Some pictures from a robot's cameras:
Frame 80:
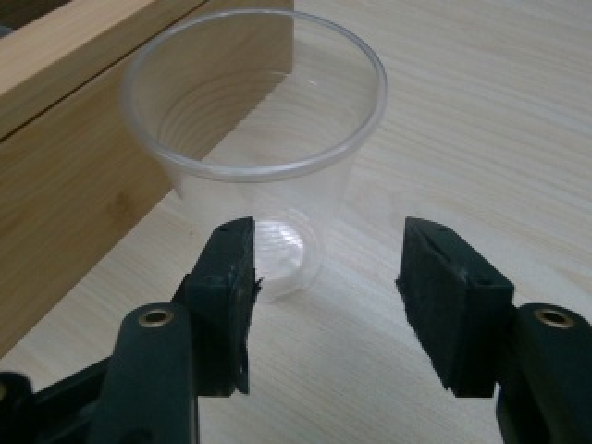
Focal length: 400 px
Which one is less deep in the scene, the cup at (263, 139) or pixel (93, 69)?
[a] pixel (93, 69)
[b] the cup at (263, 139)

a

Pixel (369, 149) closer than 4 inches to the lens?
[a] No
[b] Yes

a

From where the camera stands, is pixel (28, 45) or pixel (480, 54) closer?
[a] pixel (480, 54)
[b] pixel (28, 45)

b

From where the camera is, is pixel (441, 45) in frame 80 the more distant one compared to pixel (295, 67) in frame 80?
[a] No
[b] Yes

b

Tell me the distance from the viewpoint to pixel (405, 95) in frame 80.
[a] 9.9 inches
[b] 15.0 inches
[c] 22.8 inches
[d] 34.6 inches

a

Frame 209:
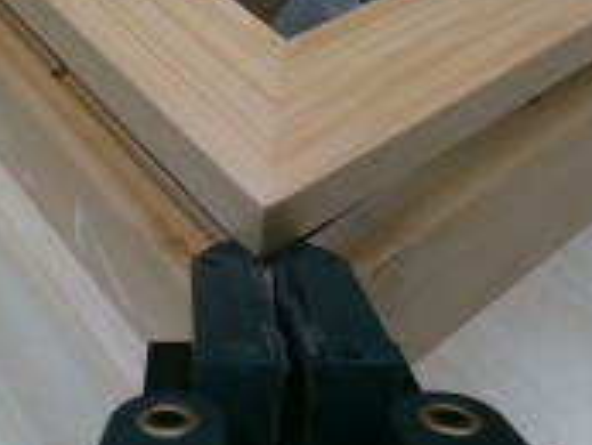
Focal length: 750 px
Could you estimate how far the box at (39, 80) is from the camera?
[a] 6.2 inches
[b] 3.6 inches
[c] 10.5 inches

a

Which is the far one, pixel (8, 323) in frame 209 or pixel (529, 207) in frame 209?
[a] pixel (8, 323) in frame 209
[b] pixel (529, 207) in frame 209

a

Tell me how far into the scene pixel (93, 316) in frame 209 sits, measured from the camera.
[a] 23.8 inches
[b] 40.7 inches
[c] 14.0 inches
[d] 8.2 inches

d

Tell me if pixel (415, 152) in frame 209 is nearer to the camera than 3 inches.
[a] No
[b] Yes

a

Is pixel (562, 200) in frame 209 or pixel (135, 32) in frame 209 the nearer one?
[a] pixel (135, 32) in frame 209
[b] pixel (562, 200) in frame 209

a

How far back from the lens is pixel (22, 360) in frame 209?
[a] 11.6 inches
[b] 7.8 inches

b

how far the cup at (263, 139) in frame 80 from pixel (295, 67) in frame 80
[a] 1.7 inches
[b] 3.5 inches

b

